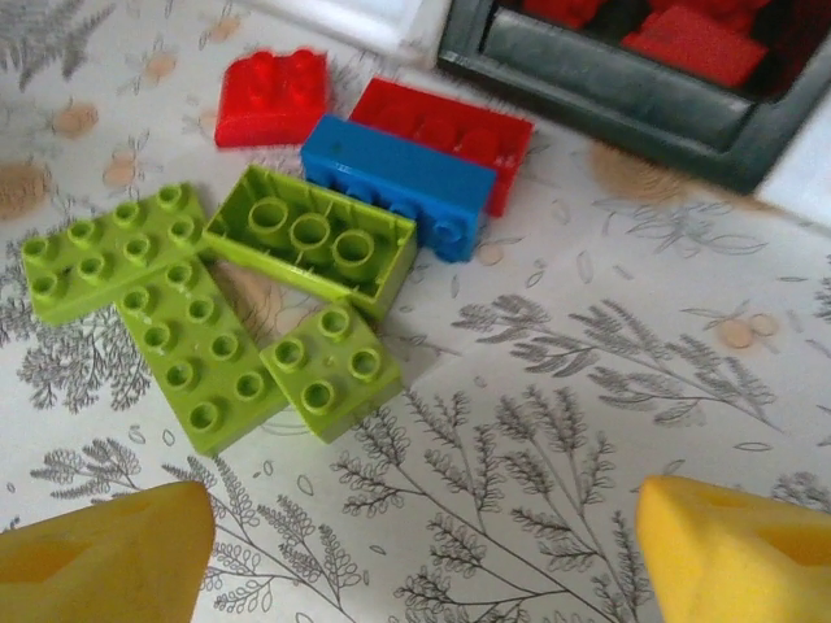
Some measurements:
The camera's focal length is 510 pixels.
<question>Were the red lego at pixel column 273, row 103 moved across to the gripper's other side, would it appear left of the gripper in the image? Answer in JSON.</question>
<answer>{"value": "no"}</answer>
<question>In a coordinate system for this image where y increases upward, would the red lego at pixel column 273, row 103 get a higher y value than the green lego at pixel column 333, row 369? Answer in JSON.</question>
<answer>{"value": "yes"}</answer>
<question>Counting pixel rows from the top of the image, which of the red lego at pixel column 273, row 103 or the green lego at pixel column 333, row 369 has the lower row index? Answer in JSON.</question>
<answer>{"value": "the red lego"}</answer>
<question>Is the strip of image to the left of the red lego at pixel column 273, row 103 narrower than the strip to its right? Answer in JSON.</question>
<answer>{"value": "yes"}</answer>
